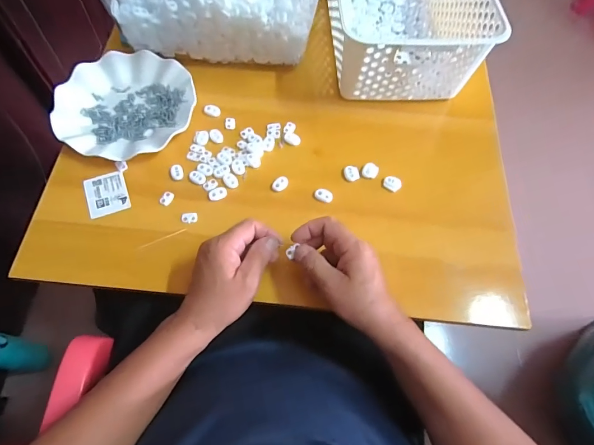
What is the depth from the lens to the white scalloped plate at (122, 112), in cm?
50.5
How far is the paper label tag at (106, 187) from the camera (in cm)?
46.5
